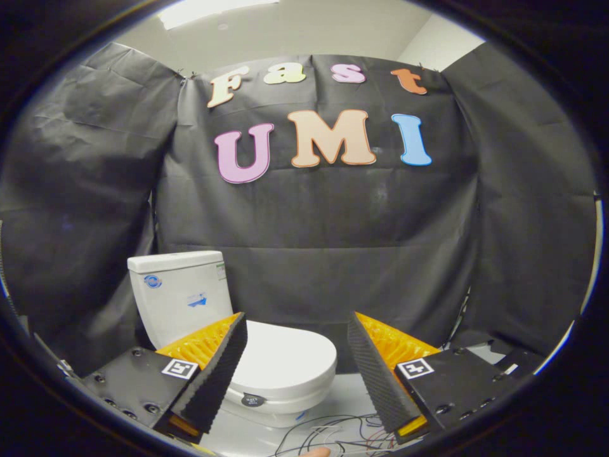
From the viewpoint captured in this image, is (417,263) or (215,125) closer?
(417,263)

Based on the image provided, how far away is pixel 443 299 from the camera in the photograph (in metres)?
0.742

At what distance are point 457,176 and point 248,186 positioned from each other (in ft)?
3.077

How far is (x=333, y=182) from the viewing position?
0.782 meters

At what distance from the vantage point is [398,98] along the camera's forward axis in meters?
0.721

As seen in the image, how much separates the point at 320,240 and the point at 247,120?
27.66 inches

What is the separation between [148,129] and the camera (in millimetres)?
681

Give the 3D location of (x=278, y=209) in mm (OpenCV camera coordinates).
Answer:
(-105, -89, 824)

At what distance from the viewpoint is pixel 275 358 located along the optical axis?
1.363 ft

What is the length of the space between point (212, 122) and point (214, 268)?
817mm

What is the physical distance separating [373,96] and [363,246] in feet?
2.596

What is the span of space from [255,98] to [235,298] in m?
1.086

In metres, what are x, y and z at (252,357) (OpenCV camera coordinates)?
(-0.132, 0.370, 0.417)

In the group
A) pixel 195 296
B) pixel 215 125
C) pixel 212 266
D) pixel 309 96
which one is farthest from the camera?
pixel 215 125

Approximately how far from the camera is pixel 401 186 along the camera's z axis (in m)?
0.755

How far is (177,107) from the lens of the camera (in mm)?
823

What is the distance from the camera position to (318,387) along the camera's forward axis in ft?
1.159

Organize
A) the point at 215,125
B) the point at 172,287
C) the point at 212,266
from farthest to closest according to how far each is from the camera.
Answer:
the point at 215,125 → the point at 212,266 → the point at 172,287

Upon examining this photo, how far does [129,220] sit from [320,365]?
953 millimetres

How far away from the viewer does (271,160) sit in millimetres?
812

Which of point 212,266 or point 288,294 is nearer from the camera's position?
point 212,266

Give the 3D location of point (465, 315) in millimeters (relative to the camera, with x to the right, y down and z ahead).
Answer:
(806, 480, 708)

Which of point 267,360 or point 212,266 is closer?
point 267,360
